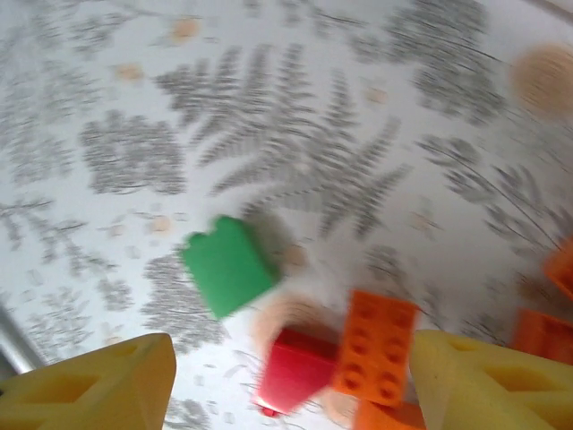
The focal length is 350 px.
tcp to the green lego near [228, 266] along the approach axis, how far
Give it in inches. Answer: 2.7 in
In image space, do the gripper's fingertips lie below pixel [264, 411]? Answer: No
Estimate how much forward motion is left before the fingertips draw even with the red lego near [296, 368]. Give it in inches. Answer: 1.6 in
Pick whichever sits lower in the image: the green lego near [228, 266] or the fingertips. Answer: The fingertips
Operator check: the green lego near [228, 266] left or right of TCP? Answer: Left
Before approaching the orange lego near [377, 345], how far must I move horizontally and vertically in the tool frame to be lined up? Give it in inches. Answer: 1.6 in right; 2.0 in down
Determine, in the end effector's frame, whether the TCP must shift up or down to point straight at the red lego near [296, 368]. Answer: Down
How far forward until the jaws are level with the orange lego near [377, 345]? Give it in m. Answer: 0.051 m
